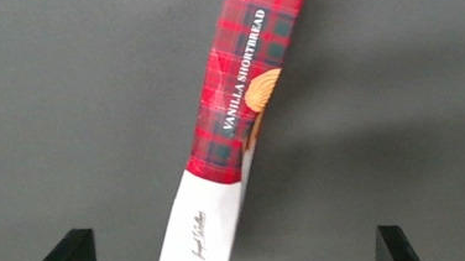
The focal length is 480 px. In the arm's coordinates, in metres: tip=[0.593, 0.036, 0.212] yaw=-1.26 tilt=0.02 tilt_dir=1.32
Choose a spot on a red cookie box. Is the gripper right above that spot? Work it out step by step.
Red cookie box: at (246, 94)
Spot straight below the gripper: (247, 143)
Error right in the image ≈ 0.000 m
Error up in the image ≈ 0.027 m
Image right, in the arm's axes = (cos(yaw), sin(yaw)) = (cos(-1.26), sin(-1.26)) = (0.306, -0.952)
Image up, in the arm's axes = (-sin(yaw), cos(yaw)) = (0.952, 0.306)
Move = error right × image right + error up × image up = 0.000 × (0.306, -0.952) + 0.027 × (0.952, 0.306) = (0.026, 0.008) m
Goal = tip + move = (0.593, 0.036) + (0.026, 0.008) = (0.619, 0.044) m
Distance to move = √(0.026² + 0.008²) = 0.027 m
Lined up (within 0.02 m)? 0.027 ≥ 0.02, so no
